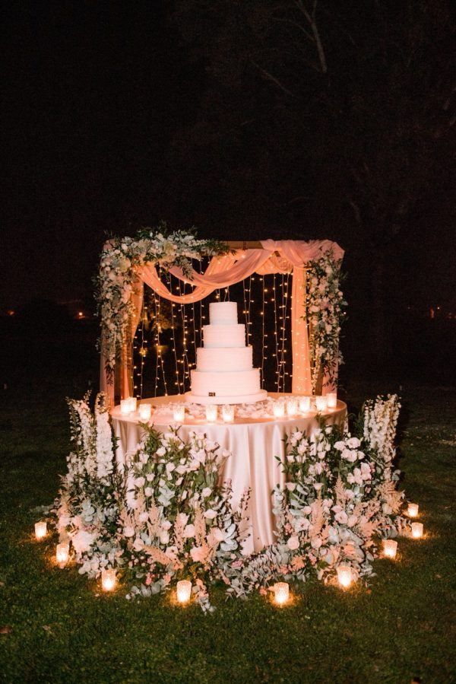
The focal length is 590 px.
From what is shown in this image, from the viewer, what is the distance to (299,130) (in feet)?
60.0

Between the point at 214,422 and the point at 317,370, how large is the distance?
2.56m

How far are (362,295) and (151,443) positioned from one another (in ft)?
62.6

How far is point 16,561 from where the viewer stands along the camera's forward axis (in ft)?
16.6

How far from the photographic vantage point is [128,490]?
15.1 feet

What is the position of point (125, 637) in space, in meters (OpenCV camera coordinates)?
(-0.67, 1.94, 3.89)

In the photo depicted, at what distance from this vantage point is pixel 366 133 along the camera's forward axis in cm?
1554

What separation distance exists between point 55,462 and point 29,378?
1112 cm

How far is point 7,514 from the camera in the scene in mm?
6316

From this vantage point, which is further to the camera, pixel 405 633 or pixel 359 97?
pixel 359 97

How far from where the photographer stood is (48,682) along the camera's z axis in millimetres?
3451

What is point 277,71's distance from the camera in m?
17.5

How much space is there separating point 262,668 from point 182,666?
1.58 ft

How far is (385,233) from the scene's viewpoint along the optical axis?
1919cm

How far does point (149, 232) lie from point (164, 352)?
15666mm

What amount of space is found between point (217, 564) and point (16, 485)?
393 centimetres

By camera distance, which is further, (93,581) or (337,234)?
(337,234)

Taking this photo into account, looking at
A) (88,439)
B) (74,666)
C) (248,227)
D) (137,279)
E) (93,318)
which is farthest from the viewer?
(93,318)

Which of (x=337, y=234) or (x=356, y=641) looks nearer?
(x=356, y=641)

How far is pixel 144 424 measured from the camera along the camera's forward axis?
15.6ft

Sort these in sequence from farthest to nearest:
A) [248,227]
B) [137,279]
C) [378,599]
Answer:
1. [248,227]
2. [137,279]
3. [378,599]

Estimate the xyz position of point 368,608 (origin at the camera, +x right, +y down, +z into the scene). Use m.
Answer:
(0.99, 1.88, 4.20)

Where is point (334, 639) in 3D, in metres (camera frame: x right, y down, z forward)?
(0.69, 1.92, 3.84)
